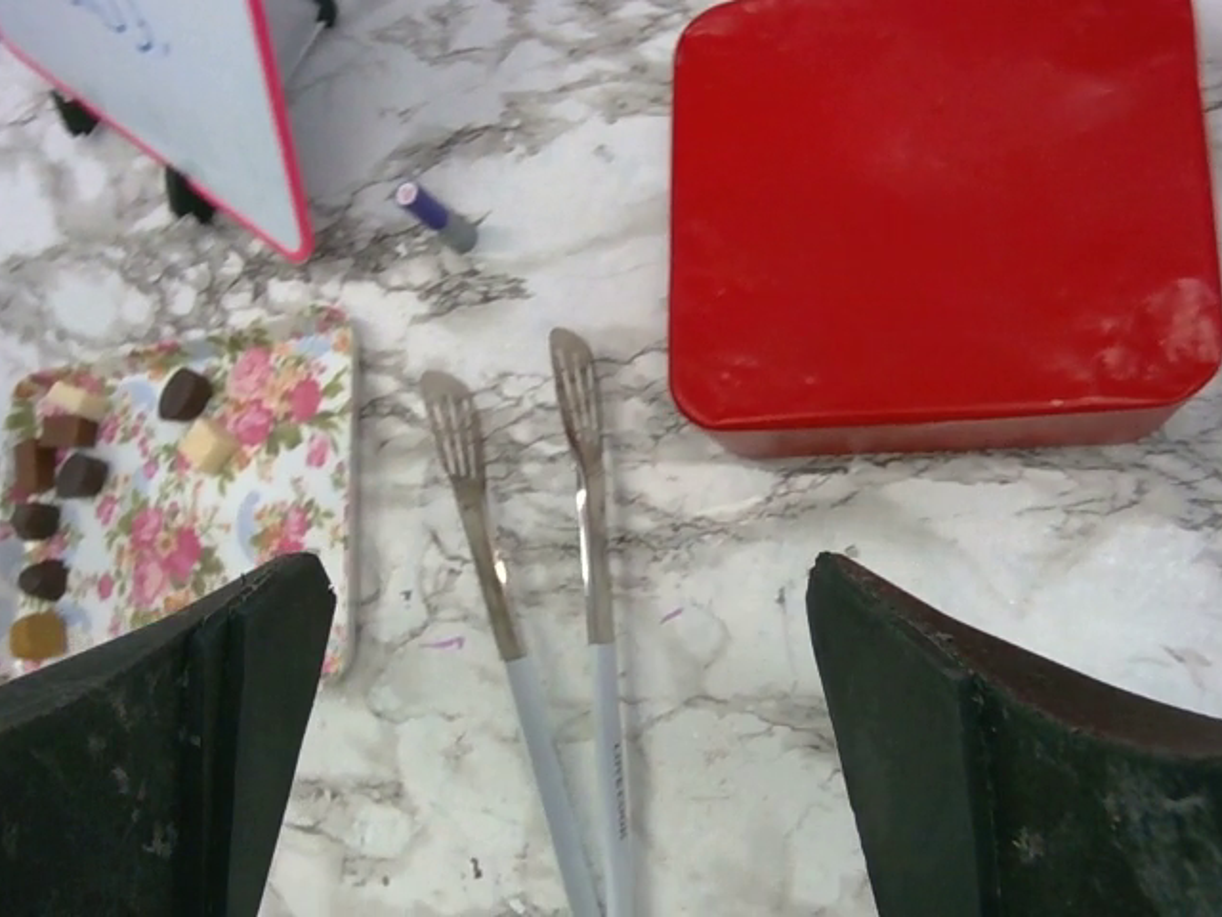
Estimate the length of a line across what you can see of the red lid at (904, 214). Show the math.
Actual size ≈ 18.3 cm
Edges: (673, 214), (1211, 214)
Apparent size = 1211 − 673 = 538 px
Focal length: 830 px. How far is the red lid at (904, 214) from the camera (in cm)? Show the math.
Depth = focal length × actual size ÷ apparent size = 830 × 18.3 ÷ 538 = 28.2 cm
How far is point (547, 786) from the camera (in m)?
0.381
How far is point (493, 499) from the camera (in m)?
0.425
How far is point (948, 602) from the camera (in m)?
0.334
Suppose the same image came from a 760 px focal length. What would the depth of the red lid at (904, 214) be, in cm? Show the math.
Depth = focal length × actual size ÷ apparent size = 760 × 18.3 ÷ 538 = 25.9 cm
